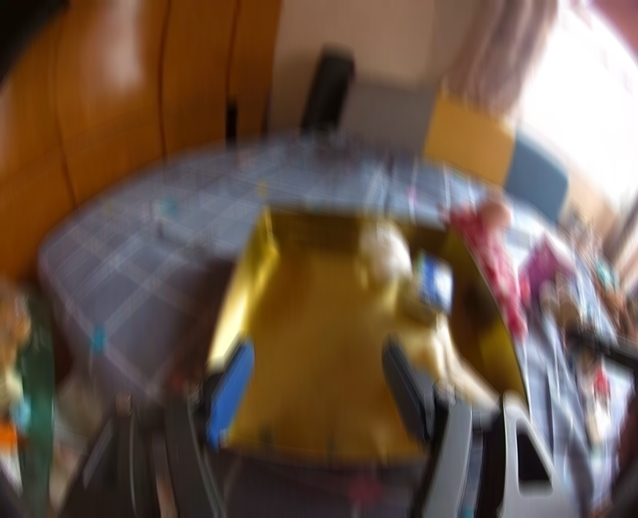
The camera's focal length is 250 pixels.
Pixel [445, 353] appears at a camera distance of 20 centimeters.
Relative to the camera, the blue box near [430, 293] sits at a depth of 25 centimeters.
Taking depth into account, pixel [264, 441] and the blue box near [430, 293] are 22 centimeters apart.
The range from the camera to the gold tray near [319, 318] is 25 centimeters.
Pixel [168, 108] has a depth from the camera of 58 centimeters.
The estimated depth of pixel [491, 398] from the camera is 16 centimeters.
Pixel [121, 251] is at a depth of 30 centimeters.
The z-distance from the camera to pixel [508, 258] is 27 centimeters.
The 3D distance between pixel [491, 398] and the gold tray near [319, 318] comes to 19 centimeters.
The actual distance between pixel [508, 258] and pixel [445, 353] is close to 19 centimeters.
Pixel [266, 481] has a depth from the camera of 14 centimeters.
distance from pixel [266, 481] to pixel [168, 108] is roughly 100 centimeters
